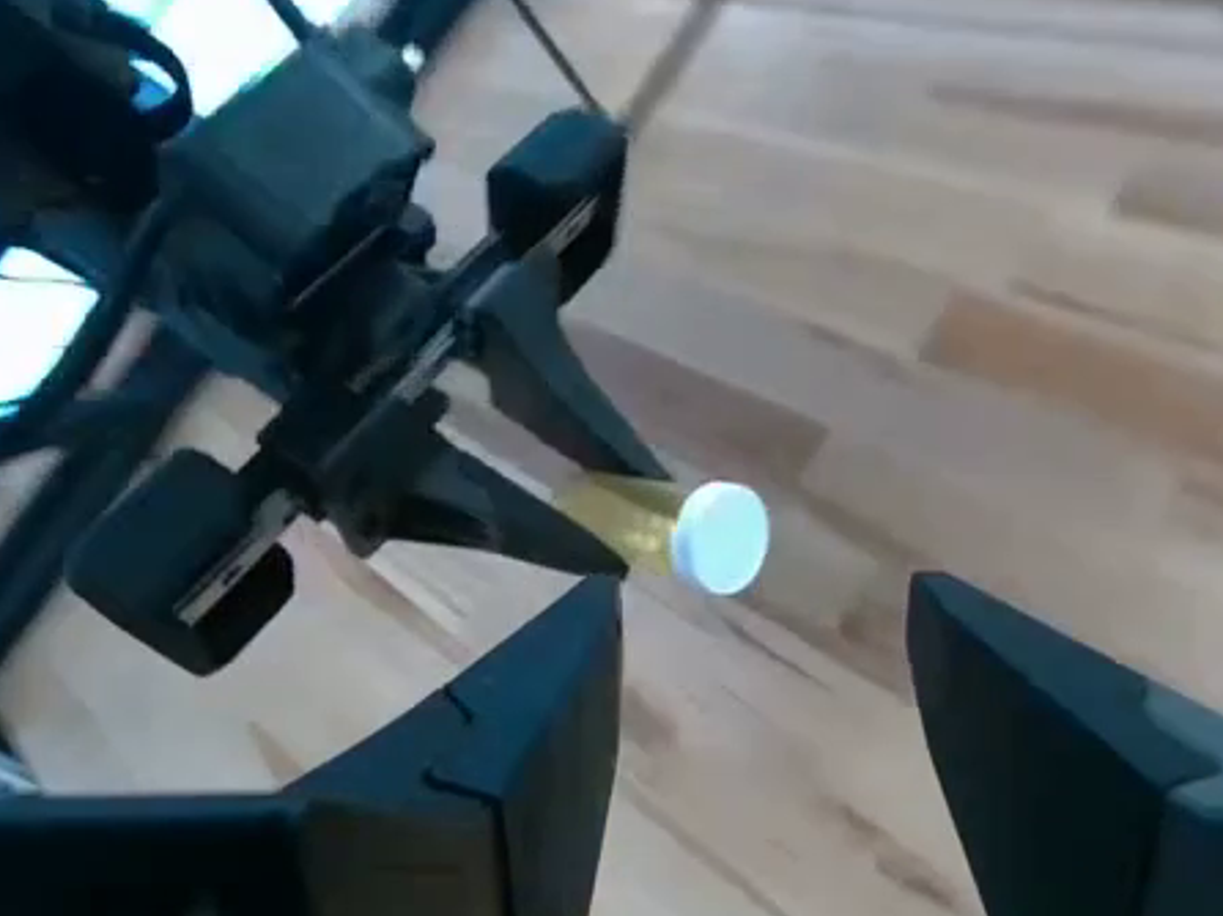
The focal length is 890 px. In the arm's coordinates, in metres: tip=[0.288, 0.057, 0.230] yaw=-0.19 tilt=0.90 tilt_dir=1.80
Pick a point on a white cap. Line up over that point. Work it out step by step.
White cap: pixel (722, 519)
Spot straight below the gripper: (1054, 776)
Offset right in the image ≈ -0.055 m
Offset up in the image ≈ 0.055 m
Image right, in the arm's axes = (cos(yaw), sin(yaw)) = (cos(-0.19), sin(-0.19)) = (0.982, -0.189)
Image up, in the arm's axes = (-sin(yaw), cos(yaw)) = (0.189, 0.982)
Move = offset right * image right + offset up * image up = -0.055 * (0.982, -0.189) + 0.055 * (0.189, 0.982) = (-0.044, 0.064) m
New position = tip + move = (0.288, 0.057) + (-0.044, 0.064) = (0.244, 0.121) m
Distance to move = sqrt((-0.044)^2 + 0.064^2) = 0.078 m
Lined up before moving (within 0.02 m)? 0.078 >= 0.02, so no
